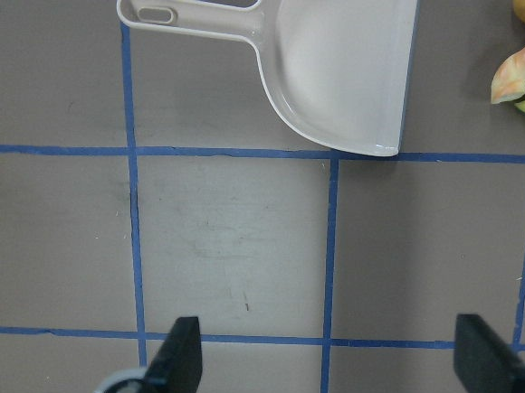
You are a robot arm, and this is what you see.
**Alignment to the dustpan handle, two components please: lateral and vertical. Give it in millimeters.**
The sideways and vertical offset from the gripper's axis to the dustpan handle is 116 mm to the left and 170 mm up.

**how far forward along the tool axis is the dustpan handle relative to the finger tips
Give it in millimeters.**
Projected onto the approach axis, the distance from the fingertips to the dustpan handle comes to 270 mm.

